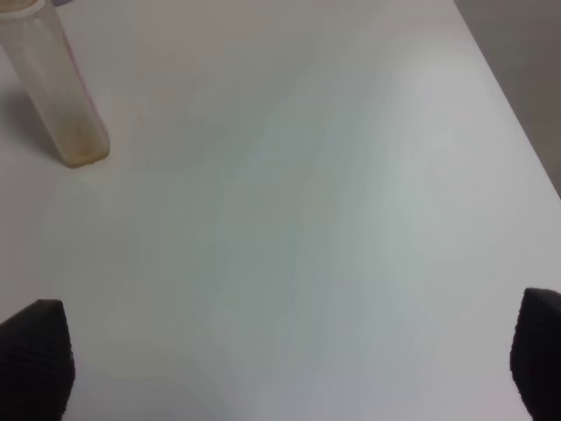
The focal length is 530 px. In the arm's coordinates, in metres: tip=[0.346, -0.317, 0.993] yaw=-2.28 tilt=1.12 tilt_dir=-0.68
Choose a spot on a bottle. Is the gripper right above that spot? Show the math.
Bottle: pixel (33, 41)
Going straight down, the gripper lands: below the image
Error right in the image ~ -0.165 m
Error up in the image ~ 0.269 m
Image right, in the arm's axes = (cos(yaw), sin(yaw)) = (cos(-2.28), sin(-2.28)) = (-0.651, -0.759)
Image up, in the arm's axes = (-sin(yaw), cos(yaw)) = (0.759, -0.651)
Move = error right * image right + error up * image up = -0.165 * (-0.651, -0.759) + 0.269 * (0.759, -0.651) = (0.312, -0.050) m
New position = tip + move = (0.346, -0.317) + (0.312, -0.050) = (0.658, -0.367) m
Distance to move = sqrt(0.312**2 + (-0.050)**2) = 0.316 m
Lined up (within 0.02 m)? 0.316 >= 0.02, so no
